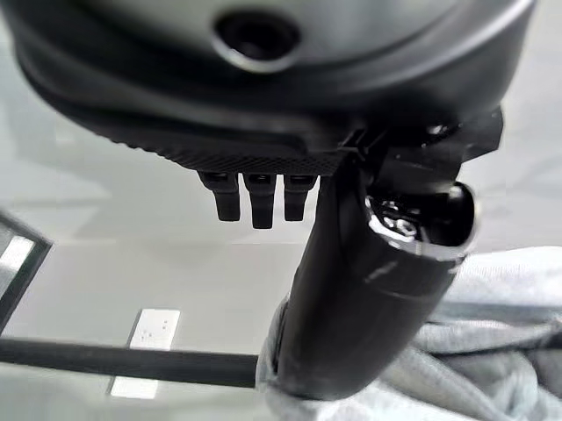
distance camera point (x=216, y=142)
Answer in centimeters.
approximately 6 centimetres
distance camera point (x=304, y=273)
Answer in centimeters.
approximately 8 centimetres
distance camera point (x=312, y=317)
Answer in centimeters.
approximately 8 centimetres
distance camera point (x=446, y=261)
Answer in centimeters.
approximately 6 centimetres
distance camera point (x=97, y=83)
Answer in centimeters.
approximately 5 centimetres
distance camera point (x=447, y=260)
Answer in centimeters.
approximately 6 centimetres
